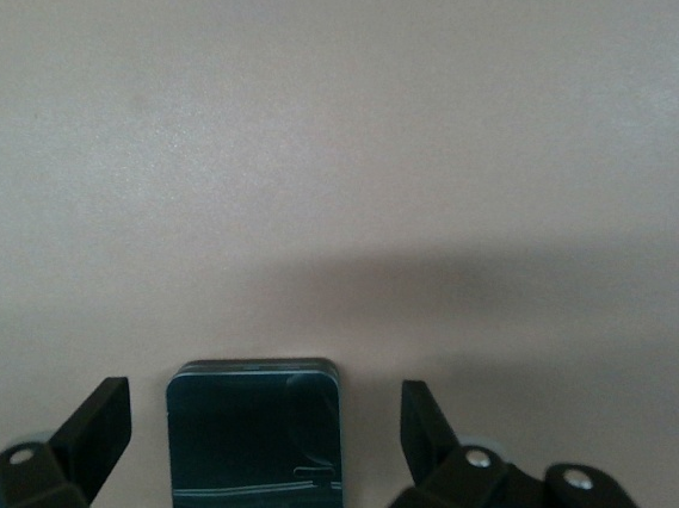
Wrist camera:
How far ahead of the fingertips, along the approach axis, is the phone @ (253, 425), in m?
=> 0.022 m.
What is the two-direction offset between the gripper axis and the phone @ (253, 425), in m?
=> Left by 0.008 m, then down by 0.025 m.
